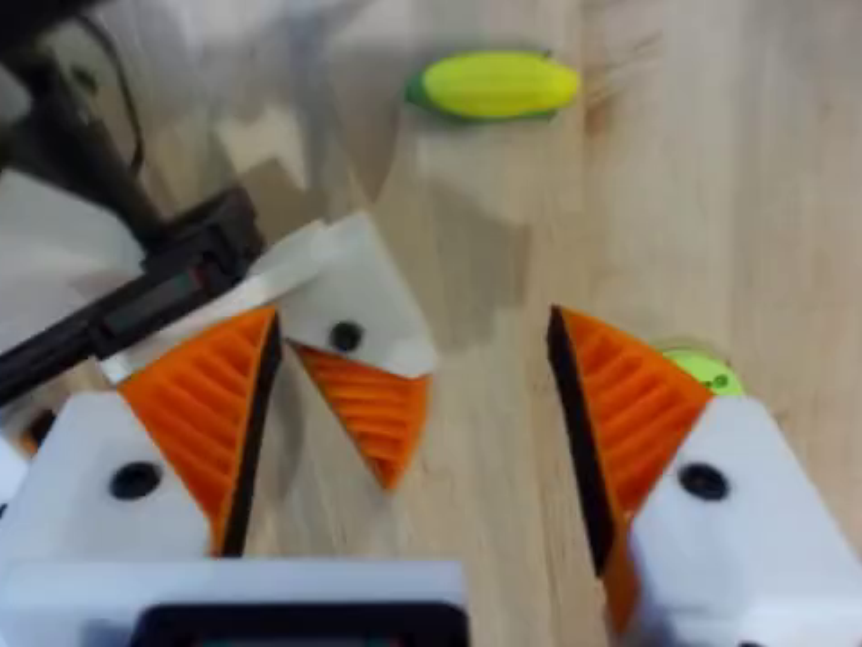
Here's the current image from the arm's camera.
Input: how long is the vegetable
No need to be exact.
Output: approx. 3 inches
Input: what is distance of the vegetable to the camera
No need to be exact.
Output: approx. 13 inches
